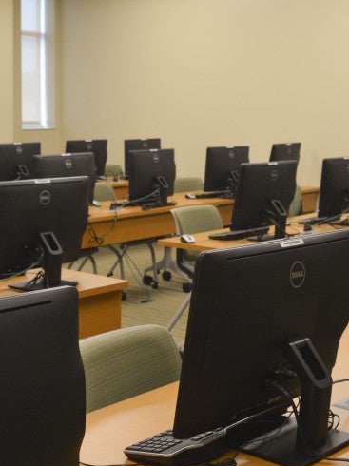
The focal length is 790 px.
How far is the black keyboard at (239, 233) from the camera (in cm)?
450.0
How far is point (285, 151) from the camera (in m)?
7.512
